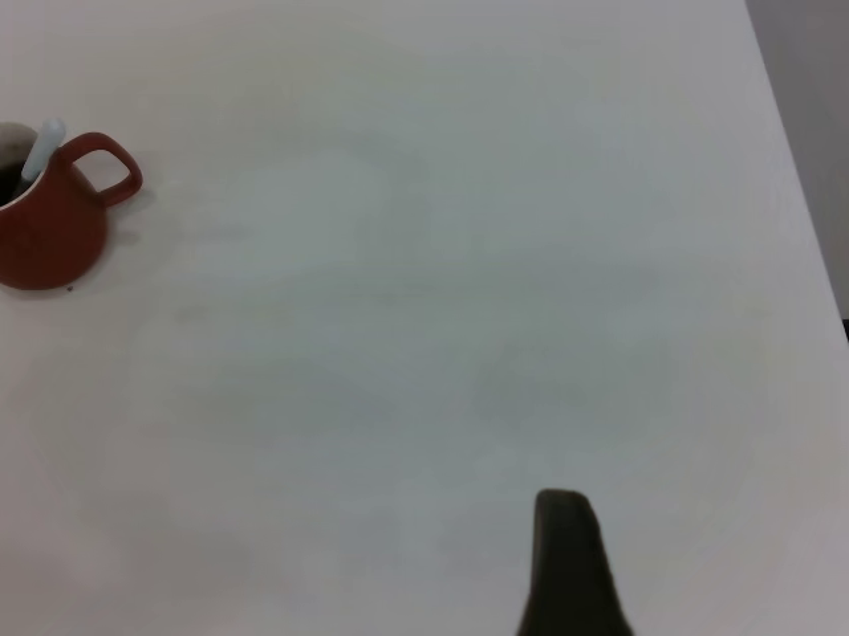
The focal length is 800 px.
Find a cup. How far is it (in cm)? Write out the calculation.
Pixel: (53, 225)
Edges: (22, 289), (103, 134)
Size in pixels = √((103 − 22)² + (289 − 134)²) = 175 px
True size ≈ 12.1 cm
Depth = focal length × true size / size in pixels = 800 × 12.1 / 175 = 55.3 cm
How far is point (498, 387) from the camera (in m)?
0.525
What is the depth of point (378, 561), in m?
0.474
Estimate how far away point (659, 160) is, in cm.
61.2
